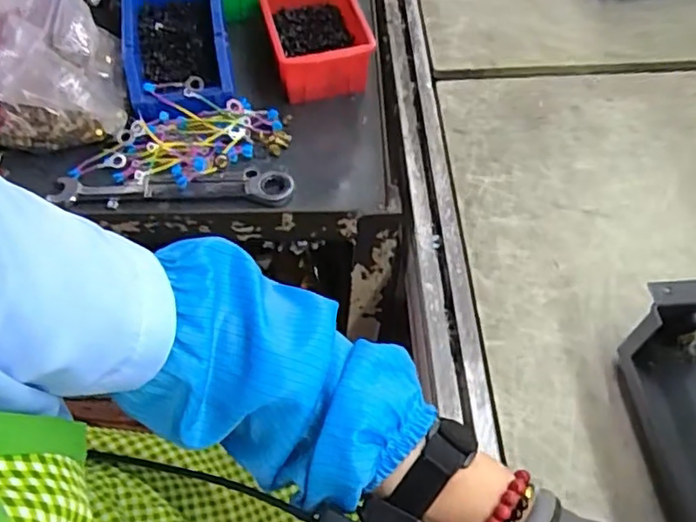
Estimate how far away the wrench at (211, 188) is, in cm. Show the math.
Edges: (54, 188), (295, 186)
Real span across the view ≈ 22.6 cm
Span in the image = √((295 − 54)² + (188 − 186)²) = 241 px
Focal length ≈ 610 px
Depth = focal length × real span ÷ span in the image = 610 × 22.6 ÷ 241 = 57.2 cm
